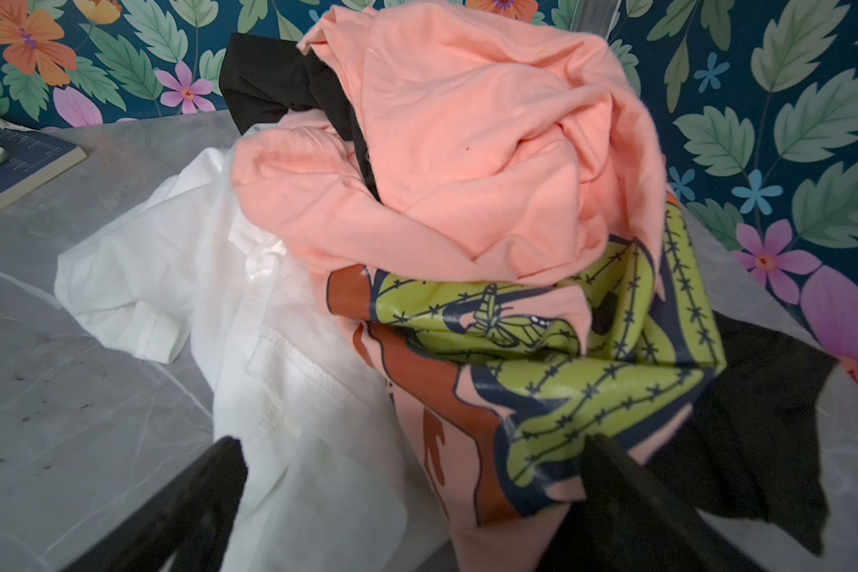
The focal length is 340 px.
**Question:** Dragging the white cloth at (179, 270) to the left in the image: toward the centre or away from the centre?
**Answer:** away from the centre

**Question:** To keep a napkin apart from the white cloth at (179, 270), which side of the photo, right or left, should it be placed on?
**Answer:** right

